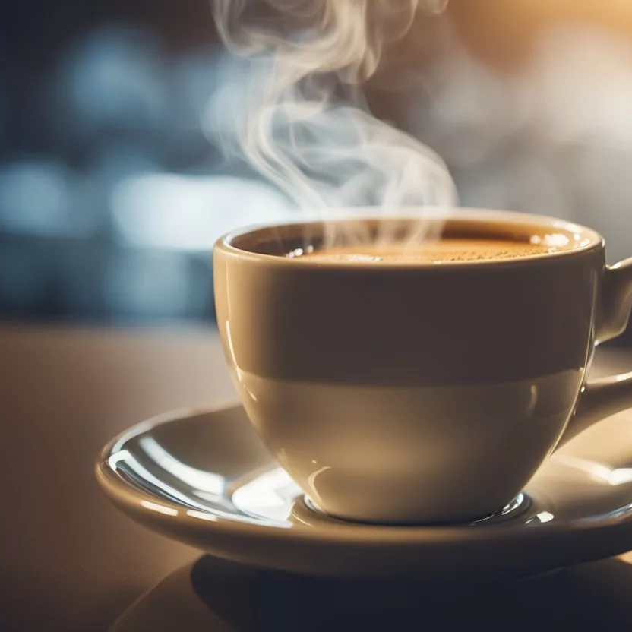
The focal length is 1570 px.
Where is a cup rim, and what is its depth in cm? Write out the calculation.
Pixel: (408, 216)
Opposite edges: (213, 246), (598, 235)
Span in pixels = √((598 − 213)² + (246 − 235)²) = 385 px
True span ≈ 10.4 cm
Distance = focal length × true span ÷ span in pixels = 1570 × 10.4 ÷ 385 = 42.4 cm
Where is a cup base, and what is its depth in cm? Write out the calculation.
Pixel: (489, 519)
Opposite edges: (306, 508), (526, 510)
Span in pixels = √((526 − 306)² + (510 − 508)²) = 220 px
True span ≈ 5.4 cm
Distance = focal length × true span ÷ span in pixels = 1570 × 5.4 ÷ 220 = 38.5 cm
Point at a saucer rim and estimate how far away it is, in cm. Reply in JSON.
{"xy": [371, 533], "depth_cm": 31.6}
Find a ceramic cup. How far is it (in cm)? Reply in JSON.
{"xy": [434, 362], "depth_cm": 35.1}
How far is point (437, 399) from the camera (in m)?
0.354
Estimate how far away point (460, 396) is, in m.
0.355
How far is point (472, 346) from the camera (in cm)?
35.2
